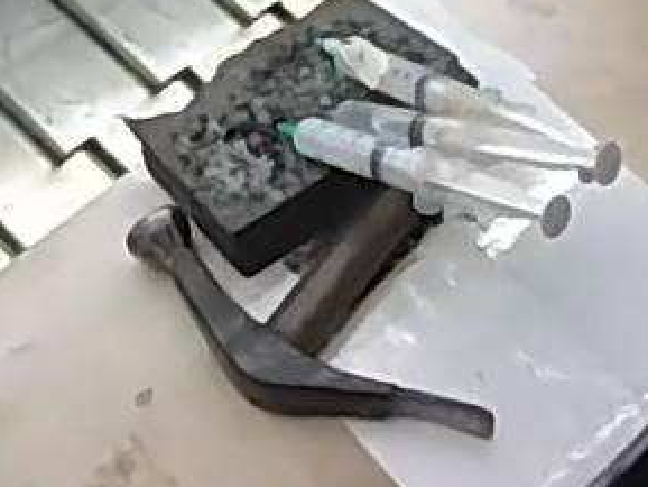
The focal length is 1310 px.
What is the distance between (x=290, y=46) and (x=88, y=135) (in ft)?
0.499

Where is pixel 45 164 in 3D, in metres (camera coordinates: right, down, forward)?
(-0.144, -0.041, 0.700)

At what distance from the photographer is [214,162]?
57.2 cm

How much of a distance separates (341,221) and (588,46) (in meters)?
0.155

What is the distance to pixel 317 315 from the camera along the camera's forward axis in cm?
54.7

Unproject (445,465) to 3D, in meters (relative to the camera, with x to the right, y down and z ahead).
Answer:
(0.049, 0.089, 0.526)

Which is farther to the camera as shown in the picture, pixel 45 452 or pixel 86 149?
pixel 86 149

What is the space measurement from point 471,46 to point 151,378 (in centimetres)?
22.2

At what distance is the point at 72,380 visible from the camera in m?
0.560

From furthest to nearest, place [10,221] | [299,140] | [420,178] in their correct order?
[10,221] > [299,140] > [420,178]

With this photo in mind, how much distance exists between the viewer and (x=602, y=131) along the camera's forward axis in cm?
59.9

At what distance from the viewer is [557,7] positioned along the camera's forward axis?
25.15 inches

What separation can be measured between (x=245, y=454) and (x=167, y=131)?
148mm

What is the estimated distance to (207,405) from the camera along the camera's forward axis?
544 mm

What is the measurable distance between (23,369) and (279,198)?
0.425 feet

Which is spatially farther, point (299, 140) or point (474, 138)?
point (299, 140)

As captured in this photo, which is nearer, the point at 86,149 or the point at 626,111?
the point at 626,111

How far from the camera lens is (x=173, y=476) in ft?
1.728

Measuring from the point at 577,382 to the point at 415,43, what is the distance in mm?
172

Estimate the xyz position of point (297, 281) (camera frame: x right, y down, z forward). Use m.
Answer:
(-0.011, 0.016, 0.570)

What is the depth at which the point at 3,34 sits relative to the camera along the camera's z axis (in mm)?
742

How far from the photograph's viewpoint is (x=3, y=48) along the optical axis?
736 millimetres

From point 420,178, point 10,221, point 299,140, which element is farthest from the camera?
point 10,221
